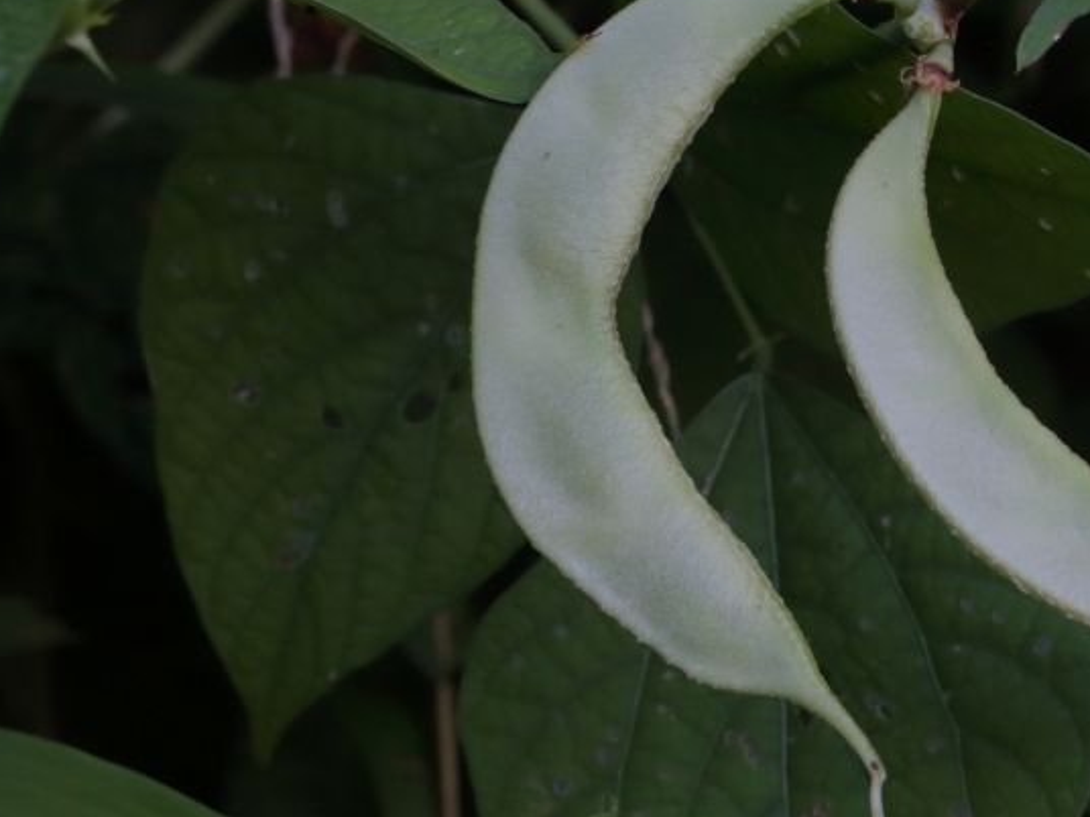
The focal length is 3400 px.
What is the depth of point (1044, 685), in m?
0.312
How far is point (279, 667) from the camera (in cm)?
32.7
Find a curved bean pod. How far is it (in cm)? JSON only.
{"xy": [580, 360], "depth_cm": 26.7}
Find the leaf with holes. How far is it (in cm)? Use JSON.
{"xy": [322, 374], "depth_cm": 33.0}
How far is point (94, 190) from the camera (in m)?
0.426
